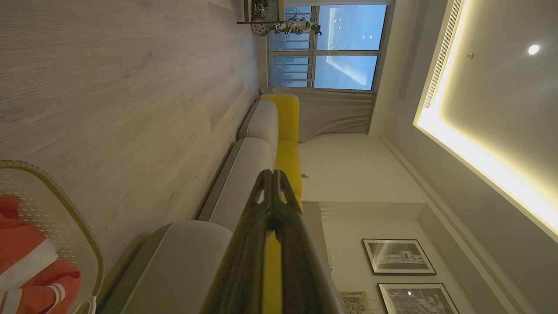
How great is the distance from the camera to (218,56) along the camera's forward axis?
61.16 inches

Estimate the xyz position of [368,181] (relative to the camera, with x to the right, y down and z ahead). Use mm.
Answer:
(1259, 428, 2907)

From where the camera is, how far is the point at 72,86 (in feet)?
1.581

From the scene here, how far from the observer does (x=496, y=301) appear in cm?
152.4

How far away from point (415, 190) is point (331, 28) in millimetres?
2882

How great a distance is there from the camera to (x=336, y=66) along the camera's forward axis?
3.871 metres

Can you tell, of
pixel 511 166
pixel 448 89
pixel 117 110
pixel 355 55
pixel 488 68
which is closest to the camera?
pixel 117 110

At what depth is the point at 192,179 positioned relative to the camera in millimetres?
1146

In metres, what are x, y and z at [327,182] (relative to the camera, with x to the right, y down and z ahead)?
(0.681, 0.442, 2.858)

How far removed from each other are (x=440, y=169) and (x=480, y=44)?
154.0 centimetres

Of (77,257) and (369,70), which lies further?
(369,70)

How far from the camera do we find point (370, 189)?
9.052 ft

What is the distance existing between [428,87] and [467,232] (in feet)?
6.440

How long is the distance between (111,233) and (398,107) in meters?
4.147

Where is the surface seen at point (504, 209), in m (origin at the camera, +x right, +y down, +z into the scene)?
(2.049, 0.536, 1.793)

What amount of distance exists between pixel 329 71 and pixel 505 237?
10.737 feet

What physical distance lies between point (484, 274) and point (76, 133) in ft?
9.188

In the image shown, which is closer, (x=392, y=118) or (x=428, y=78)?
(x=428, y=78)

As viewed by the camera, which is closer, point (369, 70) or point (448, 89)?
point (448, 89)

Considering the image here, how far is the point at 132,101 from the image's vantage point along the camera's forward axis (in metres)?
0.689

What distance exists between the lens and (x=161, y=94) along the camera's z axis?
0.851 metres

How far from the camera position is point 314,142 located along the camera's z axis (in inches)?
153.69

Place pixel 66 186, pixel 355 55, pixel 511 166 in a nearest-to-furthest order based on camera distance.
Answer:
pixel 66 186, pixel 511 166, pixel 355 55
